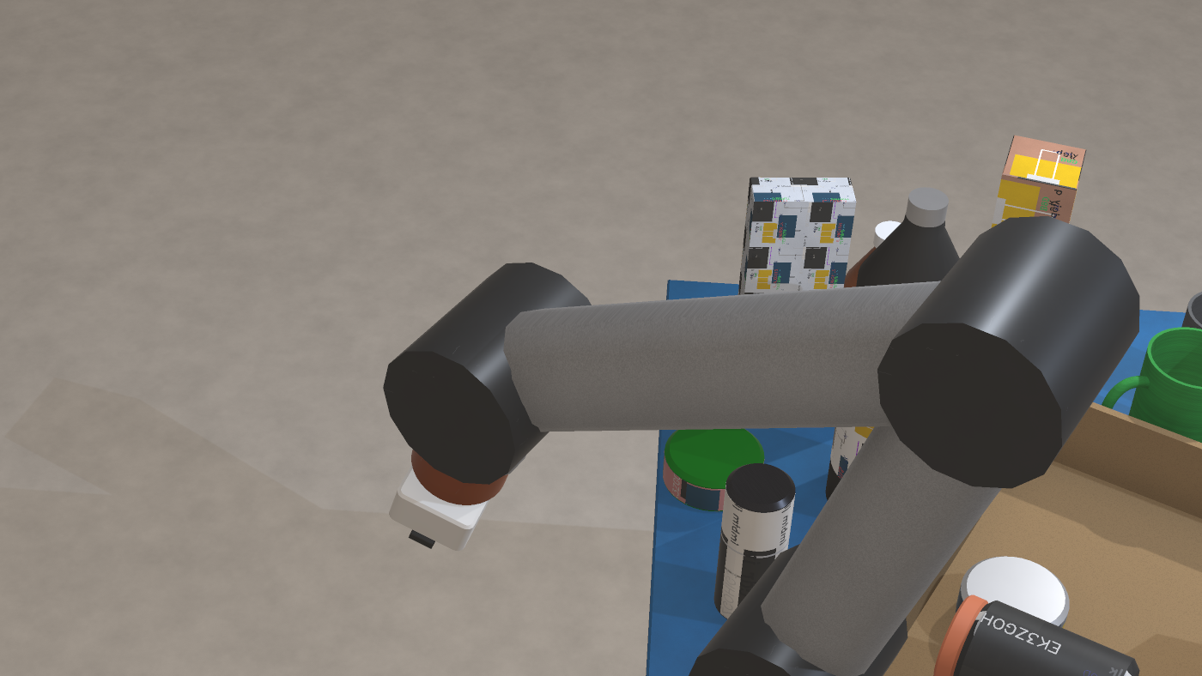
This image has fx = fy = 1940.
Estimate depth: the point at (1147, 298). Measure in feet. Leave out the unit.
=> 10.9
Estimate depth: the can at (751, 530). Measure in feet. Leave out the unit.
=> 4.8
Estimate depth: the box at (797, 234). Measure in feet. Leave out the unit.
=> 5.7
